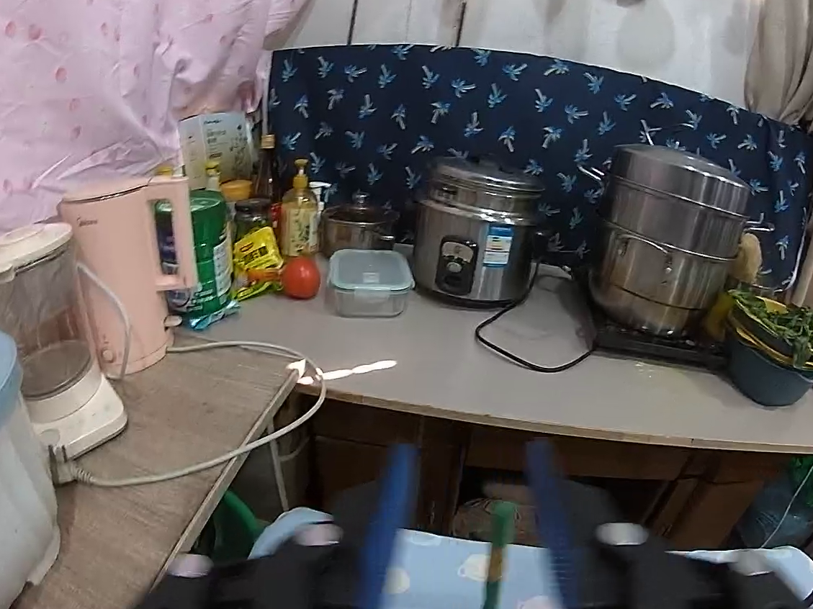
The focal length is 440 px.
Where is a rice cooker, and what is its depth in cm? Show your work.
Position in the image: (477, 223)
Endpoints: (465, 303), (487, 164)
Apparent size = √((487 − 465)² + (303 − 164)²) = 141 px
Physical size ≈ 26.1 cm
Distance from the camera = focal length × physical size / apparent size = 440 × 26.1 / 141 = 81.4 cm
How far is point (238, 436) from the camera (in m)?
0.42
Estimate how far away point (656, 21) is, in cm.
86.9
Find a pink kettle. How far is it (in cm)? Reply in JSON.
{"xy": [109, 213], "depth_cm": 37.6}
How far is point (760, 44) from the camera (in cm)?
82.4
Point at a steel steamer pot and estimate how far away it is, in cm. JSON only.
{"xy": [673, 213], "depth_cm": 65.4}
